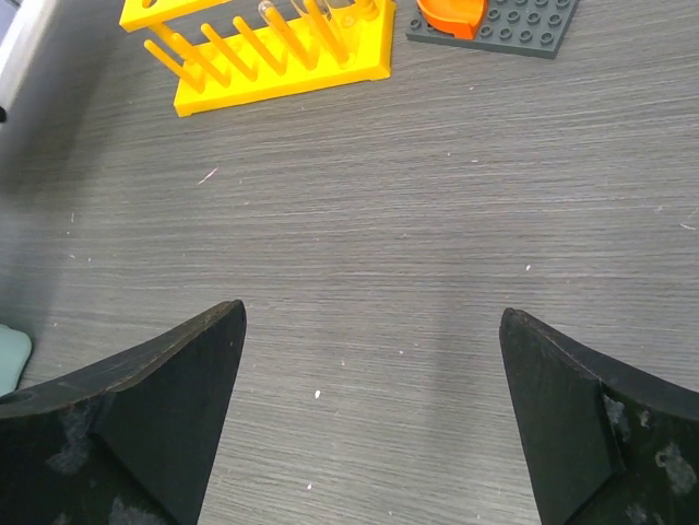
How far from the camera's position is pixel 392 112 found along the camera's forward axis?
39.0 centimetres

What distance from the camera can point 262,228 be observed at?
0.414 meters

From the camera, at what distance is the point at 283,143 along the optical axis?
432 millimetres

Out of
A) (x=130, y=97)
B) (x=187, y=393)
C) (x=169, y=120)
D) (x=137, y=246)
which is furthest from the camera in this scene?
(x=130, y=97)

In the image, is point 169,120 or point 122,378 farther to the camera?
point 169,120

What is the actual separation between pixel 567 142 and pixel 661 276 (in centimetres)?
10.9

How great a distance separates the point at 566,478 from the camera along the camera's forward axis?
9.5cm

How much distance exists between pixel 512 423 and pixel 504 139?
198 mm

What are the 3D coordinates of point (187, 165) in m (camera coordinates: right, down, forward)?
(-0.160, -0.096, 0.479)

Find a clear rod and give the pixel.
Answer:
(305, 16)

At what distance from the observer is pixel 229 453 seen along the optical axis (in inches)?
14.30

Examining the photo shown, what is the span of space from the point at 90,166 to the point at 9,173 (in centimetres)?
15.4

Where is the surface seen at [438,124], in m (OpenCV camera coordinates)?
(0.070, -0.109, 0.368)

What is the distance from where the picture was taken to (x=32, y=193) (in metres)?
0.584

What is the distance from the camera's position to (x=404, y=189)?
36.4cm

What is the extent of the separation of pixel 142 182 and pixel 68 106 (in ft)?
0.673

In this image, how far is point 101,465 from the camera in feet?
0.251

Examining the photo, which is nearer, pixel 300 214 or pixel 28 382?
pixel 300 214
